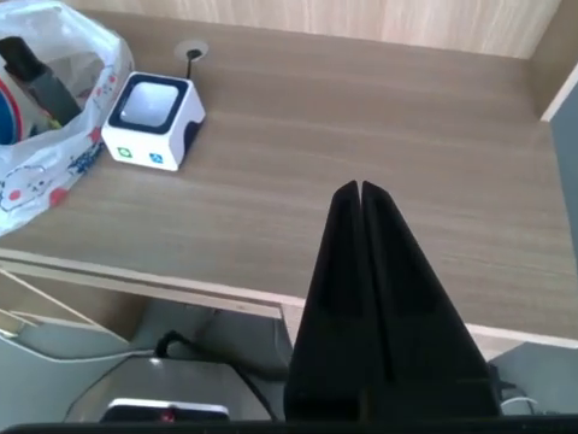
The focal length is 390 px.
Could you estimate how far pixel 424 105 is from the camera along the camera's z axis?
1.862 ft

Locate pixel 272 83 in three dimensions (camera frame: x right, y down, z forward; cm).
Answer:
(-2.4, -20.3, 60.5)

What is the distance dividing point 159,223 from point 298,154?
0.639 feet

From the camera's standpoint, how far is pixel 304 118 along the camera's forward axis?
56.4 centimetres

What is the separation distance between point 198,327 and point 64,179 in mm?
672

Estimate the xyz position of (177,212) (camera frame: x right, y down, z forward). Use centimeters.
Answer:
(-13.3, -0.5, 49.1)

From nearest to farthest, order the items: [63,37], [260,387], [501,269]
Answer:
1. [501,269]
2. [63,37]
3. [260,387]

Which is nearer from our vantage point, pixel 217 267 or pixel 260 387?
pixel 217 267

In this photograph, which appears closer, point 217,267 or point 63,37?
point 217,267

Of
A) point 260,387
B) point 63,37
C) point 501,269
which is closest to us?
point 501,269

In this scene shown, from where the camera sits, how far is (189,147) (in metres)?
0.546

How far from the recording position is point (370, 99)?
0.579 metres

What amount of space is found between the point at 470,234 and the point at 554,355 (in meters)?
0.887

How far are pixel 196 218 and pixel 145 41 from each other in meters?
0.370

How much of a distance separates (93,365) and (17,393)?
183 millimetres

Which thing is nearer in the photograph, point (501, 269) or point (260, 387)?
point (501, 269)

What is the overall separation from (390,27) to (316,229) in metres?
0.375

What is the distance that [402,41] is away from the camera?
2.076ft

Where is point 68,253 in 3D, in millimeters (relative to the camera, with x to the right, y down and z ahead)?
(-252, 42, 475)

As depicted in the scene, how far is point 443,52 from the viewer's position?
626mm

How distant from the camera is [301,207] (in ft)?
1.593

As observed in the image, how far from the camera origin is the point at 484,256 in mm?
439

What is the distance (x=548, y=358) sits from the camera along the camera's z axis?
104.8cm
